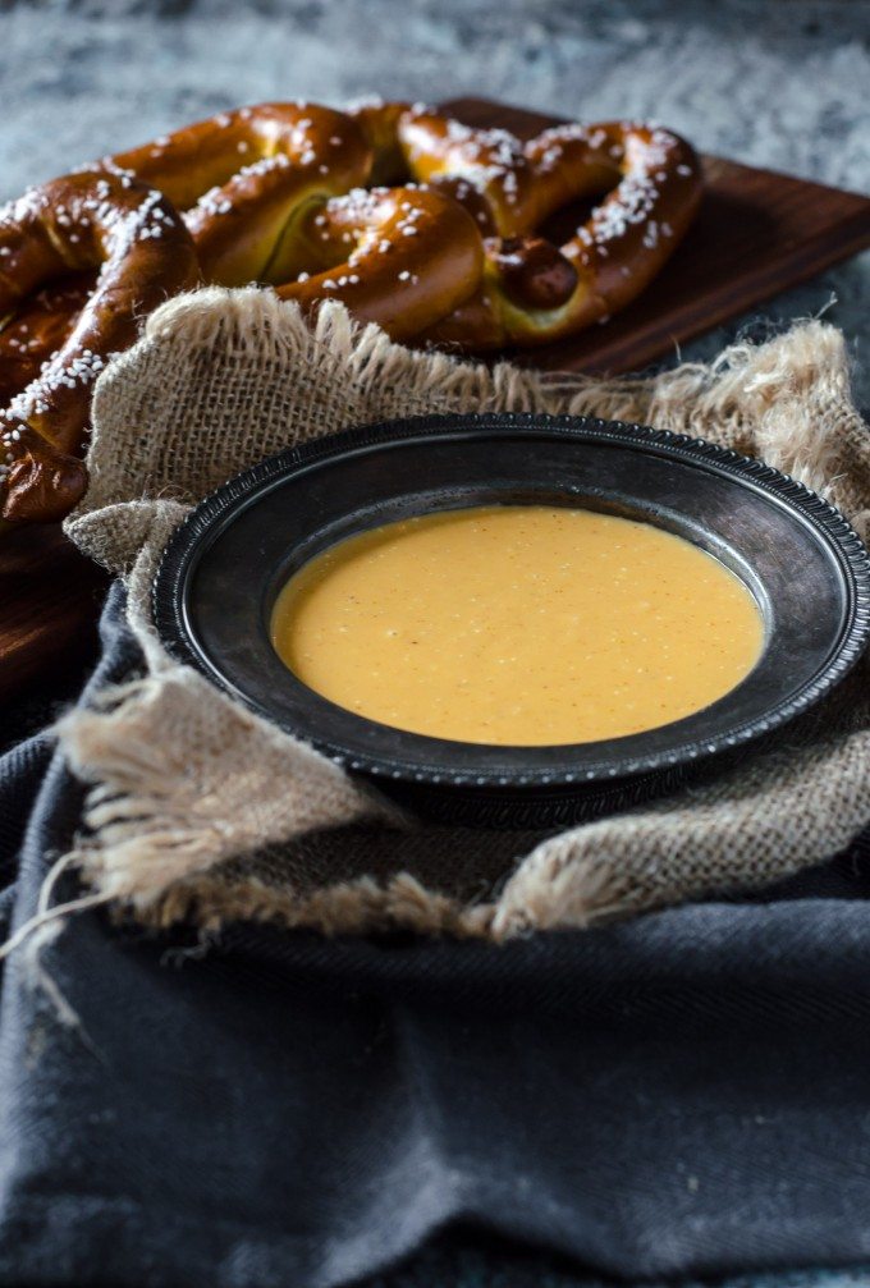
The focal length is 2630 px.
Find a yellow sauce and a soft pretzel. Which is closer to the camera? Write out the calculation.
Yellow sauce: at (516, 626), depth ≈ 60.0 cm
Soft pretzel: at (308, 216), depth ≈ 77.1 cm
Compare the depths: 60.0 < 77.1
Closer: yellow sauce
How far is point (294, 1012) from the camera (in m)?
0.55
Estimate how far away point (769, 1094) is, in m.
0.55
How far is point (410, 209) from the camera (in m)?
0.73
